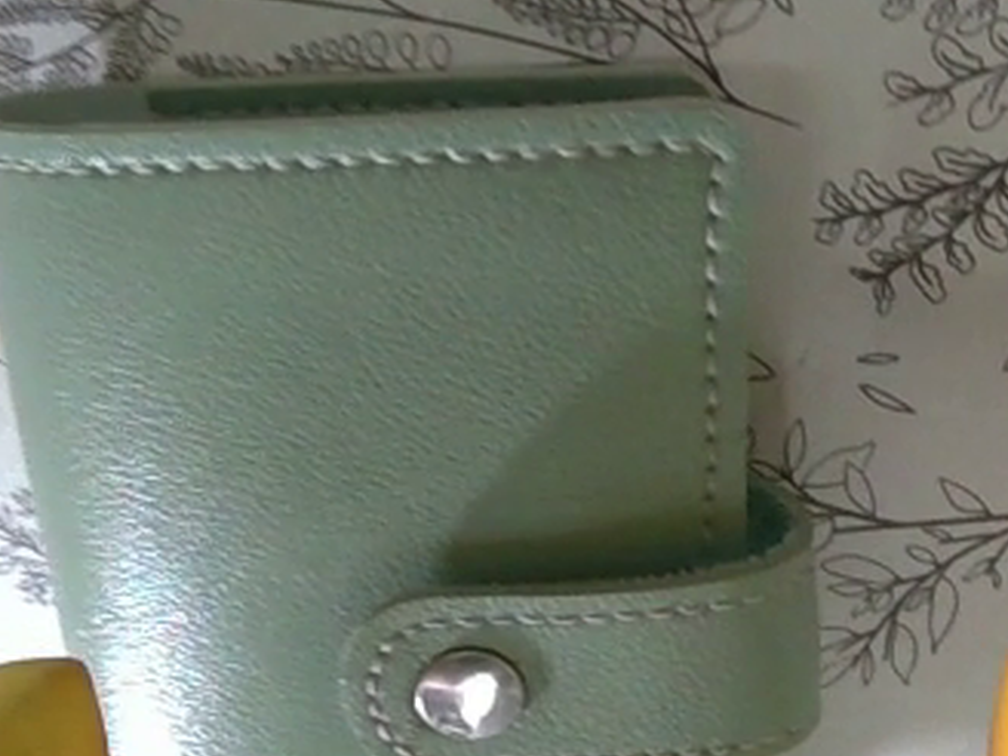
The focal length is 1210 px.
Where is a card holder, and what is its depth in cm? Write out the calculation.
Position in the image: (441, 610)
Edges: (56, 596), (748, 481)
Apparent span = √((748 - 56)² + (596 - 481)²) = 701 px
Actual span ≈ 6.9 cm
Distance = focal length × actual span / apparent span = 1210 × 6.9 / 701 = 11.9 cm
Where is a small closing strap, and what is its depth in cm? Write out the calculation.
Position in the image: (686, 671)
Edges: (374, 749), (814, 602)
Apparent span = √((814 - 374)² + (749 - 602)²) = 464 px
Actual span ≈ 4.4 cm
Distance = focal length × actual span / apparent span = 1210 × 4.4 / 464 = 11.5 cm
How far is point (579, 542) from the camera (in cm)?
11.0
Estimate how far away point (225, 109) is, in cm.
11.4
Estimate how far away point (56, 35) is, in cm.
12.5
